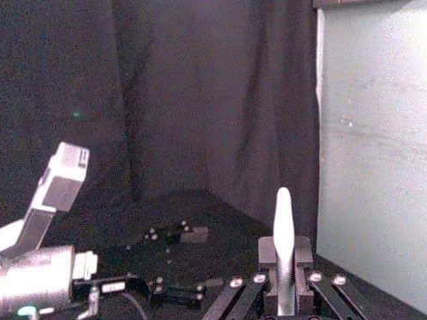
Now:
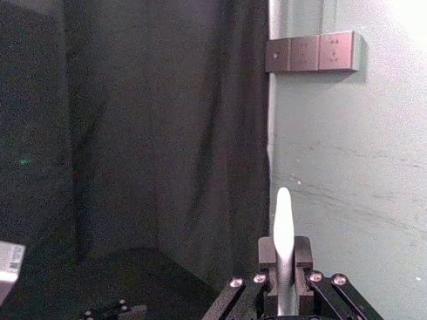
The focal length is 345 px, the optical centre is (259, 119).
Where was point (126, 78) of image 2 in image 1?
[170, 17]
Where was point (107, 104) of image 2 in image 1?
[152, 44]
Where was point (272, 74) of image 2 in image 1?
[320, 10]
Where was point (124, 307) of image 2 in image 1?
[186, 228]
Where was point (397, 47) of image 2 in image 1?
out of view
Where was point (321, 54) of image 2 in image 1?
out of view
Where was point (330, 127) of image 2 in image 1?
[386, 62]
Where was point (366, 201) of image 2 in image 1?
[426, 139]
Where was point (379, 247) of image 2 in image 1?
out of view
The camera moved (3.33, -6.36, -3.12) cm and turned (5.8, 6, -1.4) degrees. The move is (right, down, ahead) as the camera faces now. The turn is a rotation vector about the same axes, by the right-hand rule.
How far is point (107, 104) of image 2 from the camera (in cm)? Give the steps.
Same point in image 1: (152, 44)
Lens distortion: small
Without the rotation = (152, 44) rotated by (-5.8, -6, 1.4) degrees = (115, 75)
Shift in y = 75 - 104 = -29 px
Pixels from centre = 75 - 119 = -44 px
Depth = (focal length * move down - pixels from centre * move ahead) / shift = (345 * (-6.36) - (-44) * (-3.12)) / (-29) = (-2194.2 - 137.28) / (-29) = -2331.48 / (-29) = 80.4 cm
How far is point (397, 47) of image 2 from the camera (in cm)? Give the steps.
Same point in image 1: out of view, so can't triangulate
Depth by eye: about 74.3 cm
